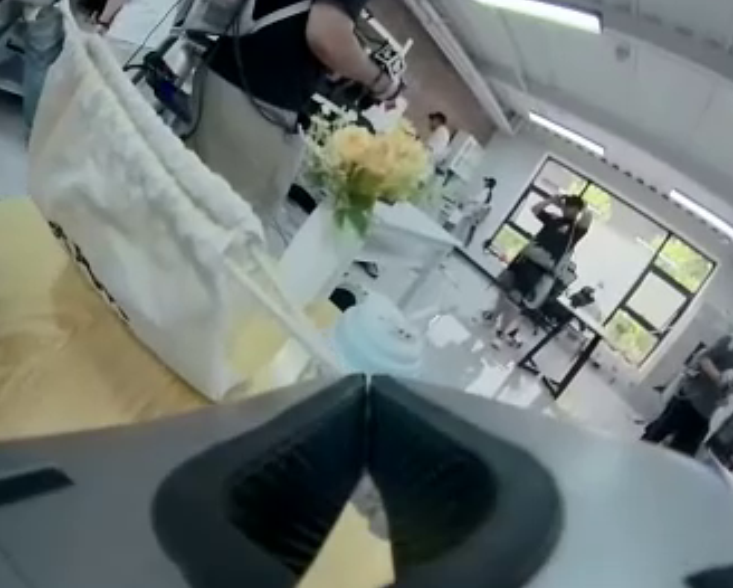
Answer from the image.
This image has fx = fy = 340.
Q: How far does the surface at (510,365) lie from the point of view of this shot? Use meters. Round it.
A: I'd estimate 3.24 meters.
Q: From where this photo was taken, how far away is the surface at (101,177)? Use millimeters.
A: 218 millimeters, roughly.
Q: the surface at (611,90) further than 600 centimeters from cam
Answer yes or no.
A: No
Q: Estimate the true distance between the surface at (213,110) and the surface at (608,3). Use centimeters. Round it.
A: Around 295 centimeters.
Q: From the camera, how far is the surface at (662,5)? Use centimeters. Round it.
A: Roughly 125 centimeters.
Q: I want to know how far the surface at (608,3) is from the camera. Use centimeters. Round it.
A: Close to 159 centimeters.
